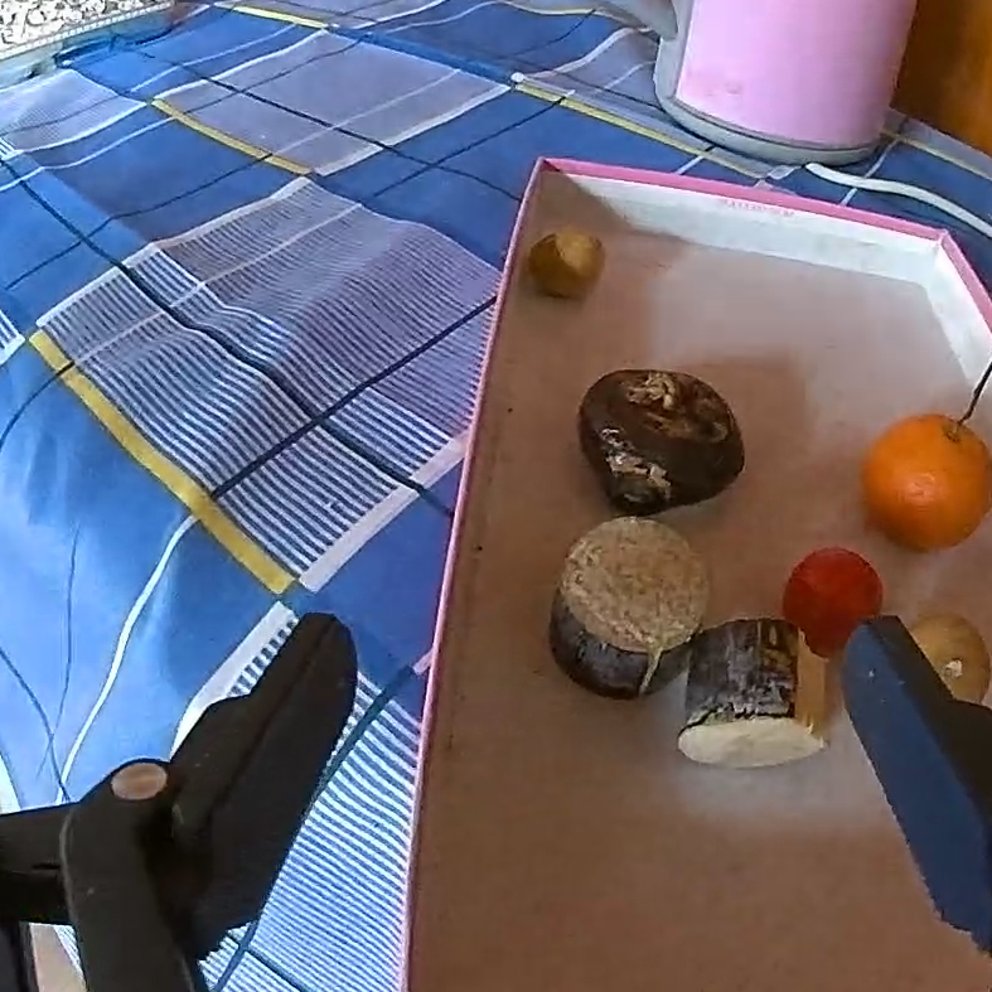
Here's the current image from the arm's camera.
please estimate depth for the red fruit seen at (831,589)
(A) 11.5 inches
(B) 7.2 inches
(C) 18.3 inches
B
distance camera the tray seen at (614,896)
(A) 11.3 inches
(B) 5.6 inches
B
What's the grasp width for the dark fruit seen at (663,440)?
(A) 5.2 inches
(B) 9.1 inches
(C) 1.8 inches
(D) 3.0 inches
C
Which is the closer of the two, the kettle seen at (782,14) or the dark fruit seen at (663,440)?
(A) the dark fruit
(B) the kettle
A
